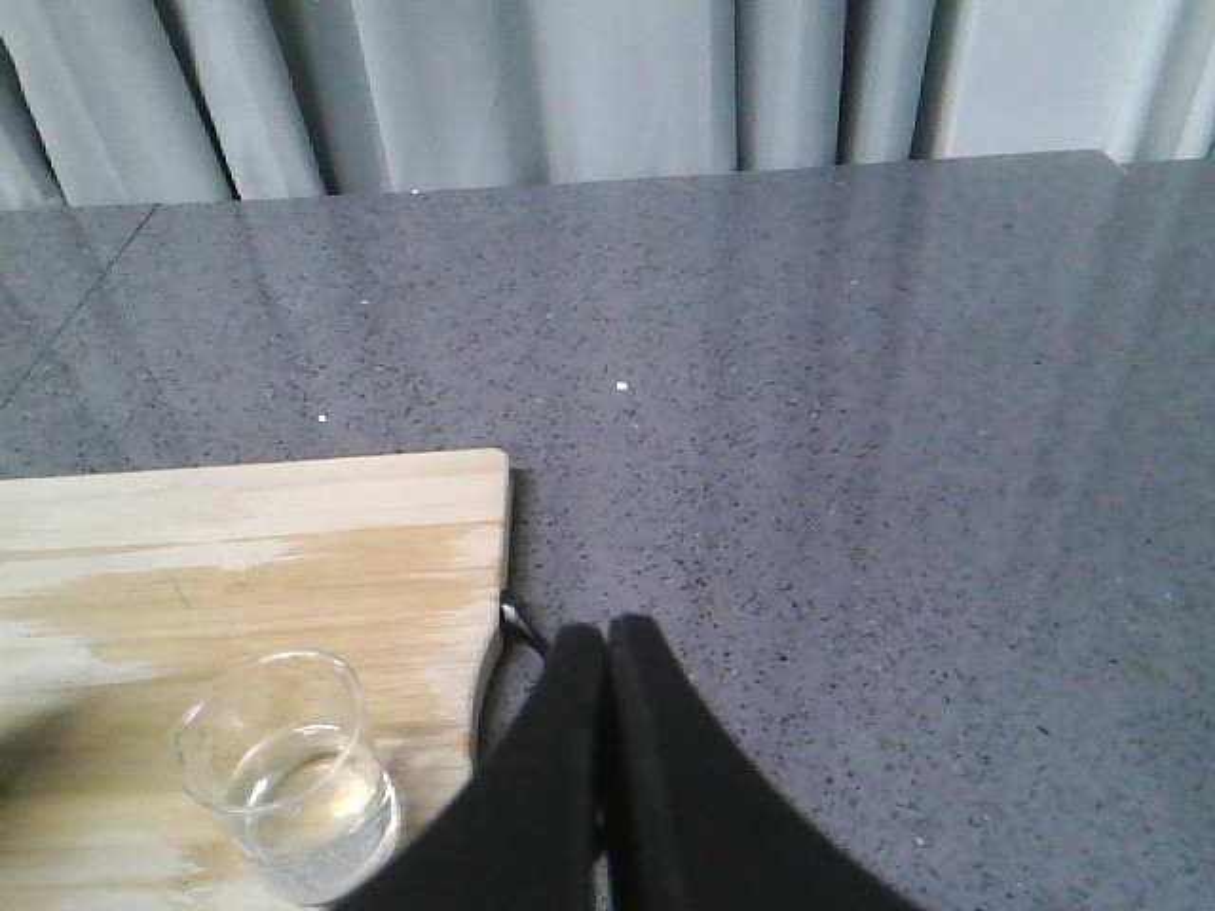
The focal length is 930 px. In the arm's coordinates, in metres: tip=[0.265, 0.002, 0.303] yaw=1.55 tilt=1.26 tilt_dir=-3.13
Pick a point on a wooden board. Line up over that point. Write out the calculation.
Wooden board: pixel (145, 579)
Where the gripper would land: below the picture
Offset right in the picture ≈ -0.201 m
Offset up in the picture ≈ 0.187 m
Picture right, in the arm's axes = (cos(yaw), sin(yaw)) = (cos(1.55), sin(1.55)) = (0.021, 1.000)
Picture up, in the arm's axes = (-sin(yaw), cos(yaw)) = (-1.000, 0.021)
Move = offset right × picture right + offset up × picture up = -0.201 × (0.021, 1.000) + 0.187 × (-1.000, 0.021) = (-0.191, -0.197) m
New position = tip + move = (0.265, 0.002) + (-0.191, -0.197) = (0.074, -0.195) m
Length of the move = √((-0.191)² + (-0.197)²) = 0.274 m
Already lined up (within 0.02 m)? 0.274 ≥ 0.02, so no
